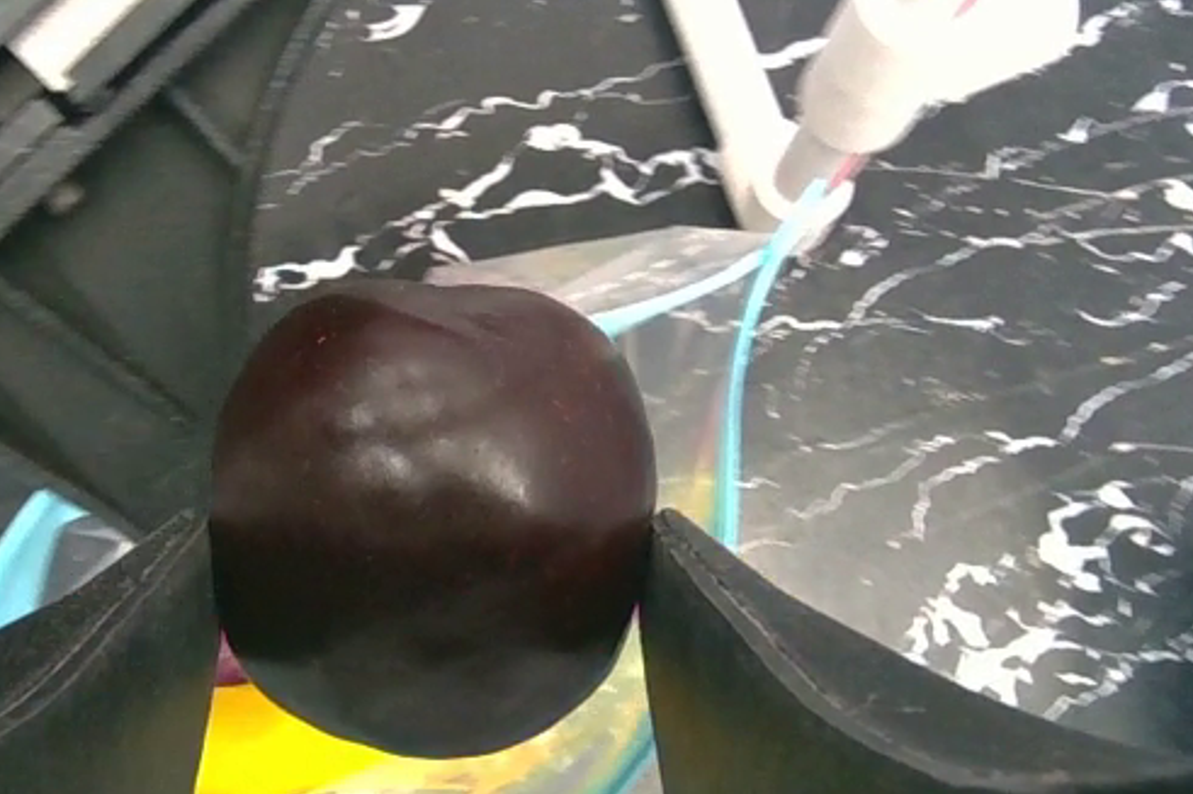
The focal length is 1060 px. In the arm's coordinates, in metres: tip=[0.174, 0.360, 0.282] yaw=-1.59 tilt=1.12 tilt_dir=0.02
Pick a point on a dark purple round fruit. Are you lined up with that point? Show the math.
Dark purple round fruit: pixel (431, 435)
Going straight down, the gripper lands at: (430, 526)
Gap right in the picture ≈ 0.003 m
Gap up in the picture ≈ 0.007 m
Picture right, in the arm's axes = (cos(yaw), sin(yaw)) = (cos(-1.59), sin(-1.59)) = (-0.019, -1.000)
Picture up, in the arm's axes = (-sin(yaw), cos(yaw)) = (1.000, -0.019)
Move = gap right * picture right + gap up * picture up = 0.003 * (-0.019, -1.000) + 0.007 * (1.000, -0.019) = (0.007, -0.003) m
Target = tip + move = (0.174, 0.360) + (0.007, -0.003) = (0.181, 0.357) m
Length of the move = sqrt(0.007^2 + (-0.003)^2) = 0.008 m
Lined up (within 0.02 m)? 0.008 < 0.02, so yes
